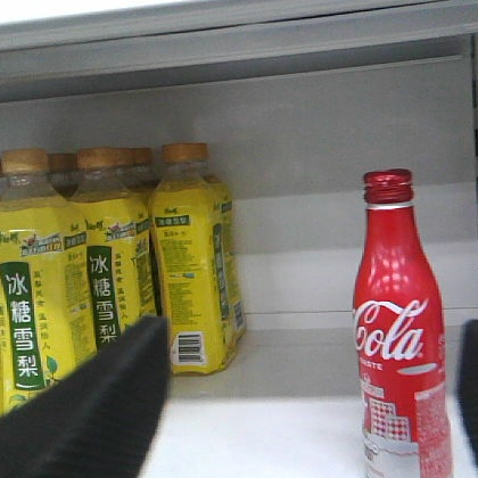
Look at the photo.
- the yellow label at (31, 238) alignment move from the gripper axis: left by 20 centimeters, down by 8 centimeters
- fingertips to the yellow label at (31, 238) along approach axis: 26 centimeters
